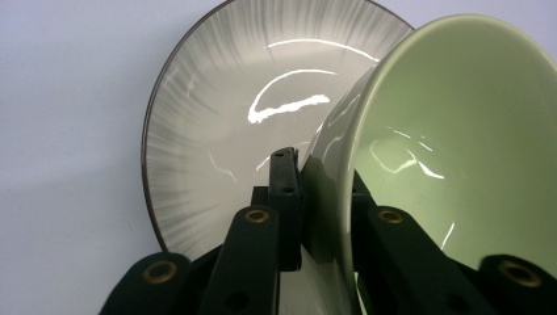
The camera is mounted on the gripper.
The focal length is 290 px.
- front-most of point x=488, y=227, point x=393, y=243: point x=393, y=243
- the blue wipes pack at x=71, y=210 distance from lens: no blue wipes pack in this image
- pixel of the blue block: not in frame
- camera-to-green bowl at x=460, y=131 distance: 170 mm
